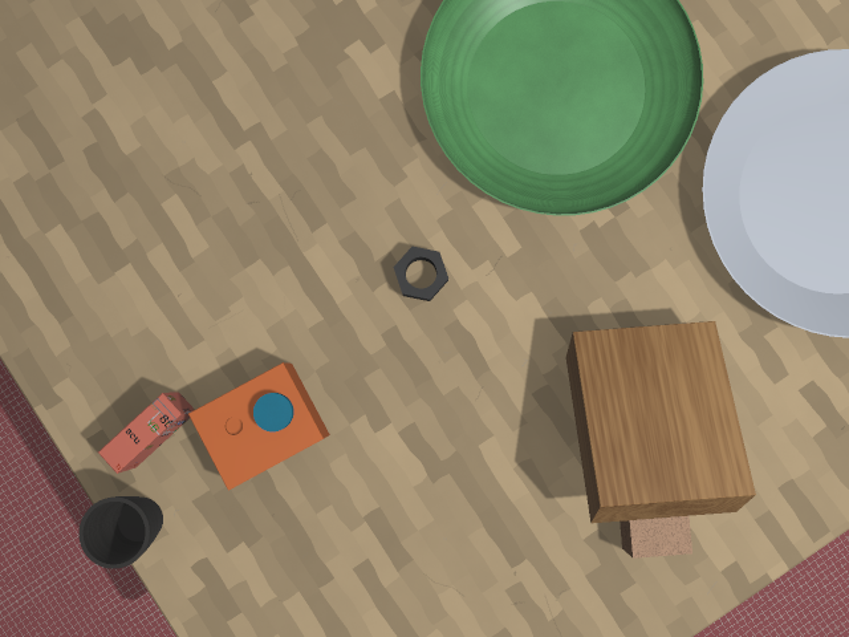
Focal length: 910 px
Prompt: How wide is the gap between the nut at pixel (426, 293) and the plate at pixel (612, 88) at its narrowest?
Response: 5.8 centimetres.

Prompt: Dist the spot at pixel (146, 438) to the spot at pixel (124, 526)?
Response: 8.6 centimetres.

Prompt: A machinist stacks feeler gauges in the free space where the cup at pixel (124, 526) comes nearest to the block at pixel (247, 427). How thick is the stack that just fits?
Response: 5.8 centimetres.

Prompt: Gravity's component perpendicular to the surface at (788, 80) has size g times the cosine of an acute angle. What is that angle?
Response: 33°.

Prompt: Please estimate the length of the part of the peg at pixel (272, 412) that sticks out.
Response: 0.9 centimetres.

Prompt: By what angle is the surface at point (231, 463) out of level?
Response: 0°.

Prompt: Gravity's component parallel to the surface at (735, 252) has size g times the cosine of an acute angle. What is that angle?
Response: 57°.

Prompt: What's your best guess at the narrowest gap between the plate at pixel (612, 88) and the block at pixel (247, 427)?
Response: 20.0 centimetres.

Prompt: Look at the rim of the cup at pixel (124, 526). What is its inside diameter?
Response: 4.5 centimetres.

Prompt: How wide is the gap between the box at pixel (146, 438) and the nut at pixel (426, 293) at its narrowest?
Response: 18.9 centimetres.

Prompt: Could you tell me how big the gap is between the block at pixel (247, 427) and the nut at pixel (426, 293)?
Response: 10.4 centimetres.

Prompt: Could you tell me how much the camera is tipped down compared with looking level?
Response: 86°.

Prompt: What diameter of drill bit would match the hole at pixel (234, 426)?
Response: 1.3 centimetres.

